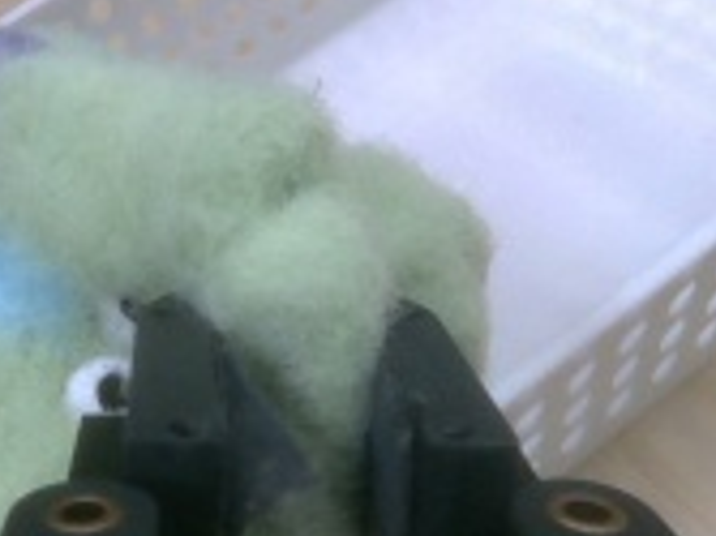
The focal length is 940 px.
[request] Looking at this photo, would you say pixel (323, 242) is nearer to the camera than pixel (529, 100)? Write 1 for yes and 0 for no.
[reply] 1
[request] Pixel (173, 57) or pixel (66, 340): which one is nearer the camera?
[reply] pixel (66, 340)
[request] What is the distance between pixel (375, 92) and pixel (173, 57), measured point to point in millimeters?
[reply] about 76 mm
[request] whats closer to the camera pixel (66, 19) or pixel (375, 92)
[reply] pixel (66, 19)
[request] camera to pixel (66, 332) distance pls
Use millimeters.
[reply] about 98 mm
